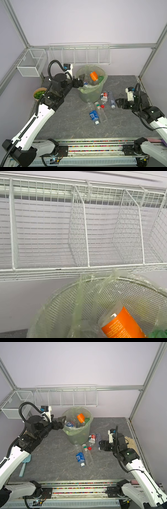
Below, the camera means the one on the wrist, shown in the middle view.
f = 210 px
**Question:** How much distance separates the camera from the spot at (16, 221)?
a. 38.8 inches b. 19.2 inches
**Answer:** b. 19.2 inches

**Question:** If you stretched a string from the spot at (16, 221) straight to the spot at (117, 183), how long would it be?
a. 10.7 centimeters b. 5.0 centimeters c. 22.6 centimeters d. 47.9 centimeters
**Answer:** c. 22.6 centimeters

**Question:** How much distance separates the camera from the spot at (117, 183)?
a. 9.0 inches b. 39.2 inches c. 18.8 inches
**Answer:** c. 18.8 inches

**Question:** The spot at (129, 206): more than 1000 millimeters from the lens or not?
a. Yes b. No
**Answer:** b. No

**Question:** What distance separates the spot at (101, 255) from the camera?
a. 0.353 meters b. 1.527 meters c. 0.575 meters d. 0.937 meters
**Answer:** c. 0.575 meters

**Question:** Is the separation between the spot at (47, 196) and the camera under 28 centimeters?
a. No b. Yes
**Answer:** a. No

